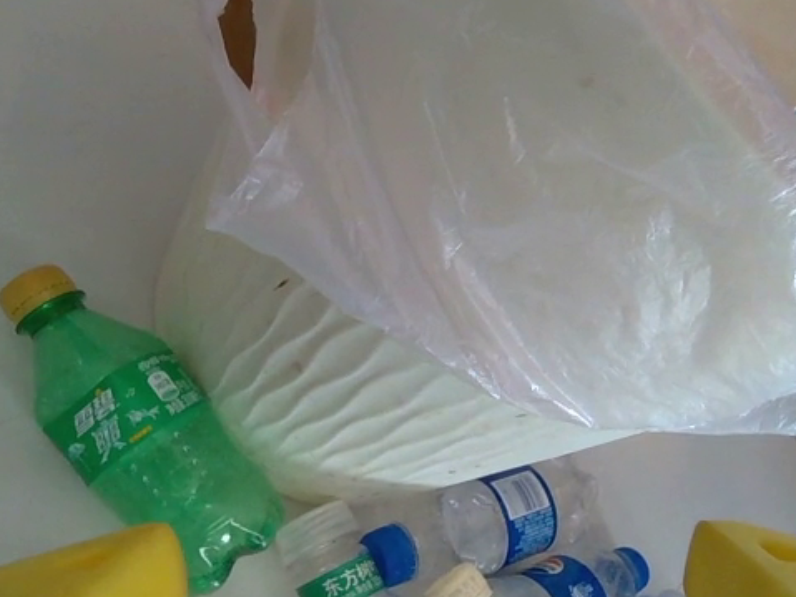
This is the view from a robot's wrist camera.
What's the minimum gripper opening that fits around the green label at column 150, row 389, in millimetres? Answer: 29 millimetres
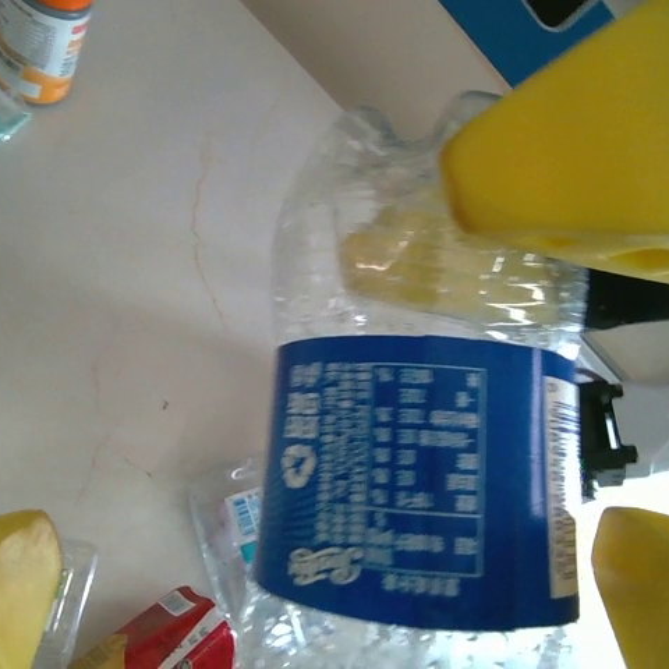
What's the minimum gripper opening that fits around the blue label at column 423, row 477, in millimetres? Answer: 51 millimetres
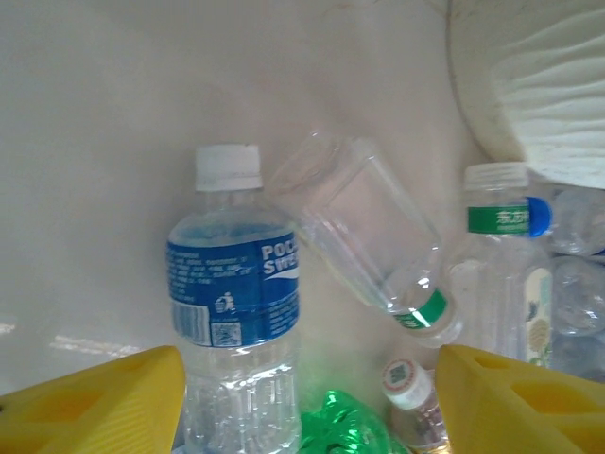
What's the minimum gripper opening that fits around the cap at column 225, row 167, in millimetres? Answer: 29 millimetres
